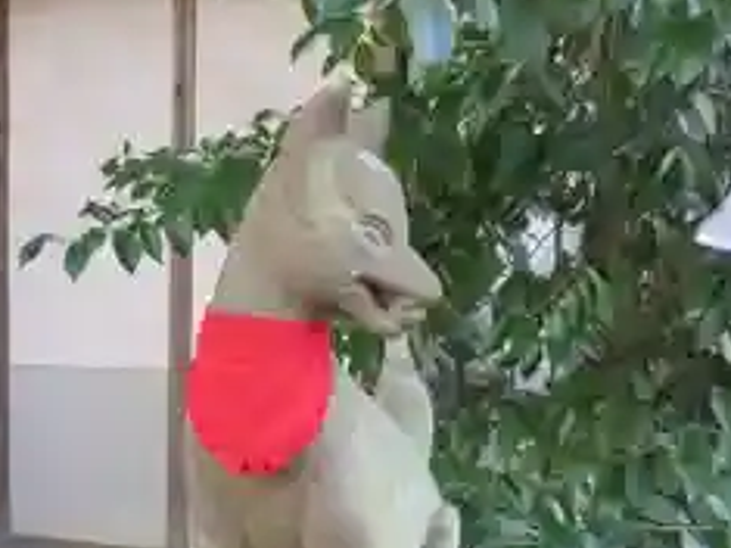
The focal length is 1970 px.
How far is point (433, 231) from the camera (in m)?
2.313
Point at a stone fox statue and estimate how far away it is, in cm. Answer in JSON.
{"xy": [318, 459], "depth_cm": 178.2}
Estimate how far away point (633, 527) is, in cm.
204.1
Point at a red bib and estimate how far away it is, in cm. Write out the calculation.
Position in the image: (259, 390)
Opposite edges: (237, 474), (275, 322)
Apparent span = √((275 − 237)² + (474 − 322)²) = 157 px
Real span ≈ 14.0 cm
Distance from the camera = focal length × real span ÷ apparent span = 1970 × 14.0 ÷ 157 = 175.7 cm
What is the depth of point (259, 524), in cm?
183.3
